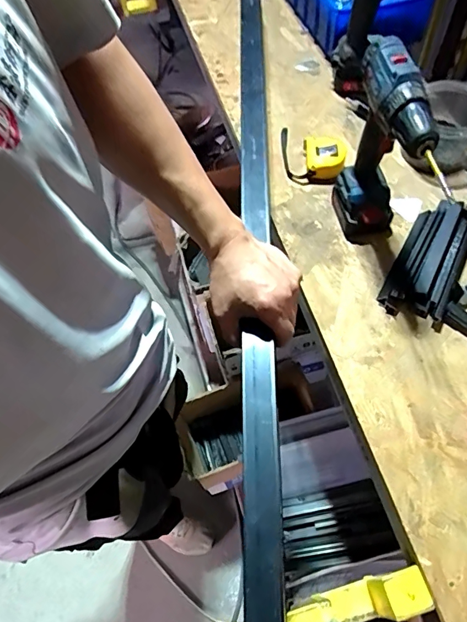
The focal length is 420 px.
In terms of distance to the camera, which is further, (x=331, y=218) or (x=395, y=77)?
(x=331, y=218)

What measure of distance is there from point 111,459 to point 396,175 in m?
0.647

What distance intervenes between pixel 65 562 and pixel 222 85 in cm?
135.2

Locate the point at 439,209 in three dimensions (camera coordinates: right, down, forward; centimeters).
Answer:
(31.2, -14.5, 65.0)

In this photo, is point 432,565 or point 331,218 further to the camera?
point 331,218

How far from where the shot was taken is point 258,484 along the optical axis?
0.386 metres

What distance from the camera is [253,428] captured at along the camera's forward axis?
16.35 inches

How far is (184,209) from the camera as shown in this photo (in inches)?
18.40

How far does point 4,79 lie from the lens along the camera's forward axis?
9.84 inches

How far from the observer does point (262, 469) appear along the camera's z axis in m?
0.395

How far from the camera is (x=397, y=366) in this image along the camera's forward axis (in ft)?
1.739

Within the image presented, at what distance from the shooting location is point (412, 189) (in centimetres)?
72.3

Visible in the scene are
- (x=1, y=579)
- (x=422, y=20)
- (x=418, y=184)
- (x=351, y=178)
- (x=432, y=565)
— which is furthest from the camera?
(x=1, y=579)

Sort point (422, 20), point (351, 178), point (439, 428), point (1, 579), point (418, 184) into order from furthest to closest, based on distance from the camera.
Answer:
point (1, 579), point (422, 20), point (418, 184), point (351, 178), point (439, 428)

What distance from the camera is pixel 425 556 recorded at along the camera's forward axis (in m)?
0.402

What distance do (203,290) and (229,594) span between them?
89.7cm

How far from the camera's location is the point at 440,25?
124.2 cm

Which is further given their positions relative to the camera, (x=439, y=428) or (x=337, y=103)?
(x=337, y=103)

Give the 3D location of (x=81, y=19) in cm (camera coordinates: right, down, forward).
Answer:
(-10.7, -20.3, 35.3)

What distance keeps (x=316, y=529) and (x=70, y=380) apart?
2.276ft

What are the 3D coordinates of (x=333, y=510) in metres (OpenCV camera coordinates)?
(0.206, 0.411, 0.786)

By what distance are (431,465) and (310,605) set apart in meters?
0.210

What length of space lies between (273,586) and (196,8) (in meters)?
1.181
